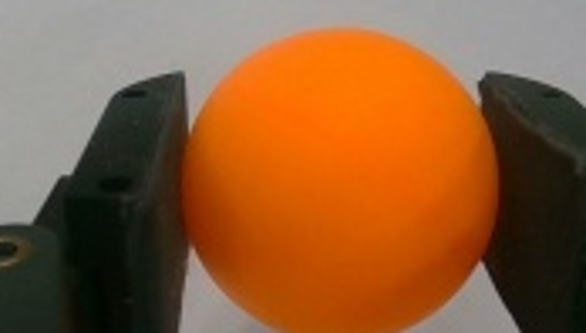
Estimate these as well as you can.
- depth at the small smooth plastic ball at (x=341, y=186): 89 mm.
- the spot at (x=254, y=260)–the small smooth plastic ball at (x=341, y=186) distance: 15 mm.
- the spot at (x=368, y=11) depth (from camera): 198 mm.
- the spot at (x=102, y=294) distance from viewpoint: 83 mm.
